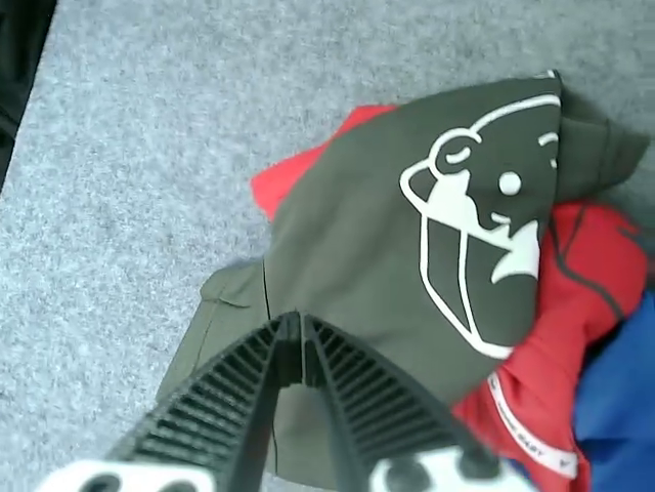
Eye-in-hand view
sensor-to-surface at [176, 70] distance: 33.5 cm
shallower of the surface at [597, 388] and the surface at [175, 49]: the surface at [597, 388]
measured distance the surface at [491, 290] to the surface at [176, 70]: 26.5 cm
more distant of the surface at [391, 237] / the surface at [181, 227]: the surface at [181, 227]
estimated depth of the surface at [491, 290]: 21.9 cm
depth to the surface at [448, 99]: 24.5 cm
